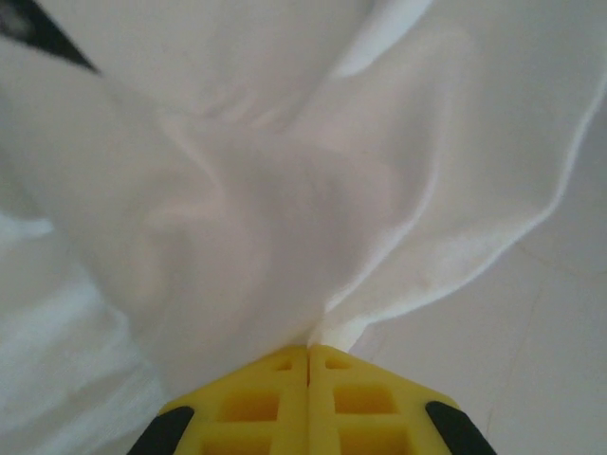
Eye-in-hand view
how far between the point at [225, 114] and the point at [109, 224]
I need it in millimetres. Answer in a sentence. The point at [225, 114] and the point at [109, 224] are 55 mm apart.
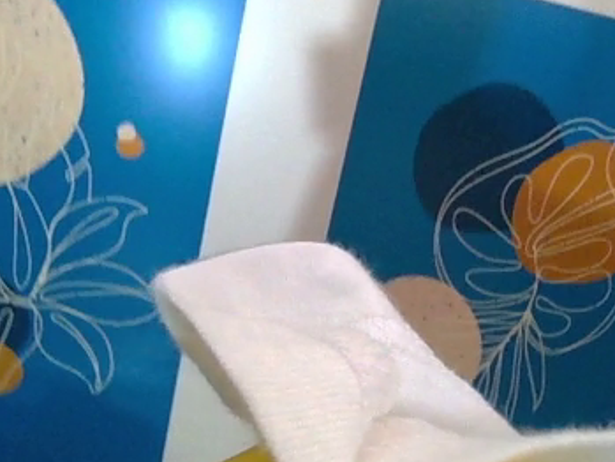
how far between the point at [143, 216] and the point at [333, 297]
I need it in millimetres. Answer in a sentence. The point at [143, 216] and the point at [333, 297] are 619 mm apart.
